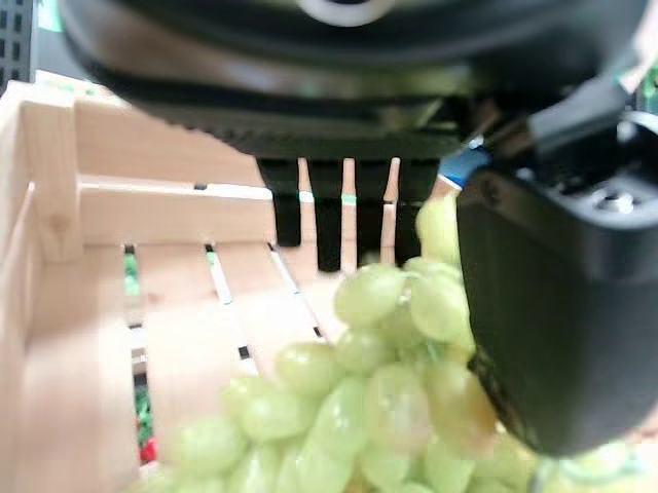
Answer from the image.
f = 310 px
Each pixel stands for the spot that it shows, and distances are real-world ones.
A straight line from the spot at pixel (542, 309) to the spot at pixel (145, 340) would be 23.5 cm long.
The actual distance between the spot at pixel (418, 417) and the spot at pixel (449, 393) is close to 1.3 cm.
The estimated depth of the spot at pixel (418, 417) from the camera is 10.2 cm.
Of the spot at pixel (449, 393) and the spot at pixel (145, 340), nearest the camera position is the spot at pixel (449, 393).
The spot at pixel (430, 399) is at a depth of 10.2 cm.
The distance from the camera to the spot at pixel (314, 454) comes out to 11.2 cm.
